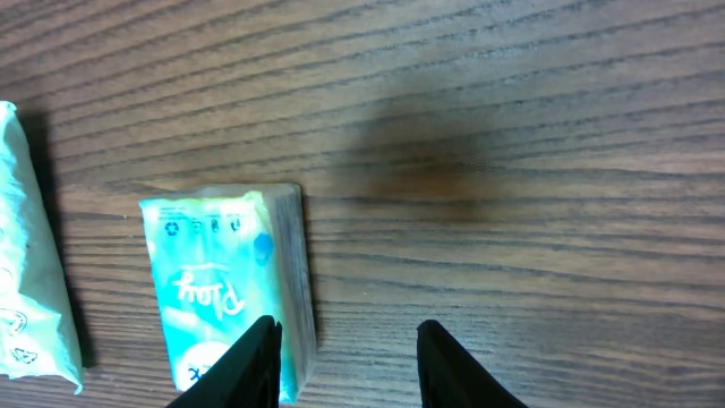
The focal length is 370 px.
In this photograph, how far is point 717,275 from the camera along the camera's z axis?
0.12 meters

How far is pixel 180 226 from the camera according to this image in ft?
0.39

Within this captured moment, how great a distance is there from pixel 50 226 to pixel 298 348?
0.13 m

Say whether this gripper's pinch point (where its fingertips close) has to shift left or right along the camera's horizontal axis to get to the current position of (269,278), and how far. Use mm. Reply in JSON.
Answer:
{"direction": "left", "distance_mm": 28}

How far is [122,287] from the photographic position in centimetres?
16.4

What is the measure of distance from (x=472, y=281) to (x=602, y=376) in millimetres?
56

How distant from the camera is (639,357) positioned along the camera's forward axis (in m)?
0.12

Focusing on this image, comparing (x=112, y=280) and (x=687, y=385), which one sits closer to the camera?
(x=687, y=385)

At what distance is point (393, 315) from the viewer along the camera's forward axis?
0.461 ft

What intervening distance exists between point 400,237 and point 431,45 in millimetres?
66

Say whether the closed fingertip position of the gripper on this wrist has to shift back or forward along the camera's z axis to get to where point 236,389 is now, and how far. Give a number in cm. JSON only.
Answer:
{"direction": "back", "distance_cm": 3.3}

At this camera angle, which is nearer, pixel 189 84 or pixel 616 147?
pixel 616 147

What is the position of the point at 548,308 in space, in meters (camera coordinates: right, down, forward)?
(0.067, 0.038, 0.128)

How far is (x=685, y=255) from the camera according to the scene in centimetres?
11.7

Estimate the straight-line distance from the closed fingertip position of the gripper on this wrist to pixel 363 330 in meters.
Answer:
0.05

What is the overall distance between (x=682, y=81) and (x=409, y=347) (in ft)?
0.41

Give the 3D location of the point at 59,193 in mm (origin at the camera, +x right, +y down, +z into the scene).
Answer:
(-133, -4, 161)

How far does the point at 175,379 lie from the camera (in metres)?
0.13

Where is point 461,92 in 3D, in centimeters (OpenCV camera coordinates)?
(3.4, -3.6, 12.1)

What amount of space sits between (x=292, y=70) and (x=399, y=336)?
0.11 metres

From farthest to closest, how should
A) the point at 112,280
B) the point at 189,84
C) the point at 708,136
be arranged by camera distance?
the point at 112,280
the point at 189,84
the point at 708,136

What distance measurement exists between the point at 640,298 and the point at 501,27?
0.10 metres

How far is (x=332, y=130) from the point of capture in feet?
0.43

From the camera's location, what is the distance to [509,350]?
0.13 m

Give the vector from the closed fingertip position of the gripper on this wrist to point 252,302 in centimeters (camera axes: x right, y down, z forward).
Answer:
(-3.4, -0.3, 2.1)

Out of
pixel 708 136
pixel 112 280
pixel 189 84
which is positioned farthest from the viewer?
pixel 112 280

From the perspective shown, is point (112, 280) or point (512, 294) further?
point (112, 280)
